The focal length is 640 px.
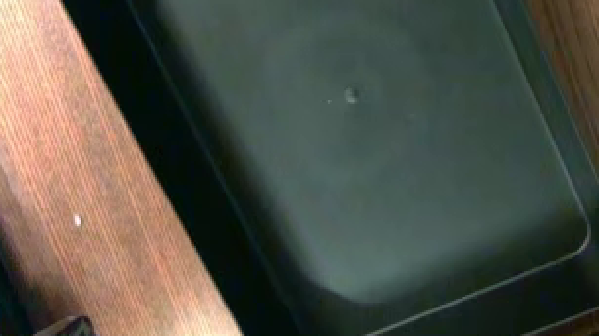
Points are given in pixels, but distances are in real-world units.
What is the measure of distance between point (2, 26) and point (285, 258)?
0.191m

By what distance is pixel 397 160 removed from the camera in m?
0.327

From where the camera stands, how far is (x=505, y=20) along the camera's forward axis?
0.294 meters

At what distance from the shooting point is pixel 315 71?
324 mm

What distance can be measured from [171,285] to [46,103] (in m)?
0.119

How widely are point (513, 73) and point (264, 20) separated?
0.127m

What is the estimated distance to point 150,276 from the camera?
37.9 cm

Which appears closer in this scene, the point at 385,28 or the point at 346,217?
the point at 385,28

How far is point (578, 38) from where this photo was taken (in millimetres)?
290

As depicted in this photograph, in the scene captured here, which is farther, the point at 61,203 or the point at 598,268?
the point at 61,203

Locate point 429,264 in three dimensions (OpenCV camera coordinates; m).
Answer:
(0.070, 0.051, 0.338)

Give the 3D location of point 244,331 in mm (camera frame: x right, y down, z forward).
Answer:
(-25, 80, 330)

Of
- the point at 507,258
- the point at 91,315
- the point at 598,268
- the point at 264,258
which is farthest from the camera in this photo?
the point at 91,315

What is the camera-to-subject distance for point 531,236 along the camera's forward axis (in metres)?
0.321

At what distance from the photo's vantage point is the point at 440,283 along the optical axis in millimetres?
340

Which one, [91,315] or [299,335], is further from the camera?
[91,315]

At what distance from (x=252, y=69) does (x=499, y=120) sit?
128 mm

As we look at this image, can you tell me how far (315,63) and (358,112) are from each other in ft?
0.108

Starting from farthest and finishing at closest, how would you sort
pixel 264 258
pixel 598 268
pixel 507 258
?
pixel 264 258 → pixel 507 258 → pixel 598 268

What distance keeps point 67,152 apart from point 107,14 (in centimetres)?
8.5

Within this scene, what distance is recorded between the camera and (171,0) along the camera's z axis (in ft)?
1.088

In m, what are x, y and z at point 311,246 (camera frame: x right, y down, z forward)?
(0.008, 0.042, 0.351)

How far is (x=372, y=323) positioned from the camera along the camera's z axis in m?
0.355
